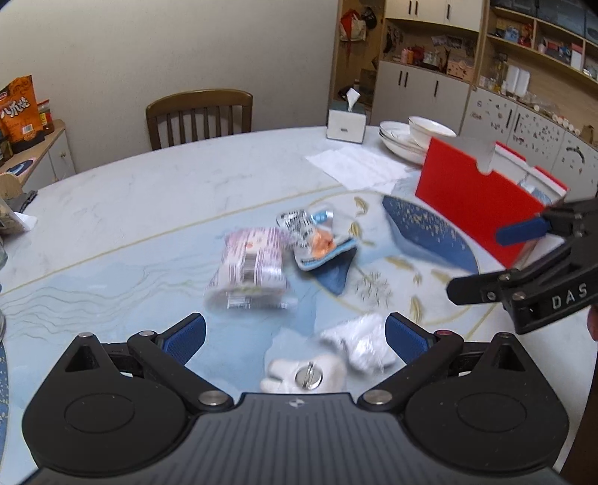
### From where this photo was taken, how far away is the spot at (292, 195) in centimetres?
approx. 40.1 centimeters

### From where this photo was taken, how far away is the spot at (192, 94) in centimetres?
approx. 95.7 centimeters

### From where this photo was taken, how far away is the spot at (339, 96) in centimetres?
approx. 286.9 centimeters

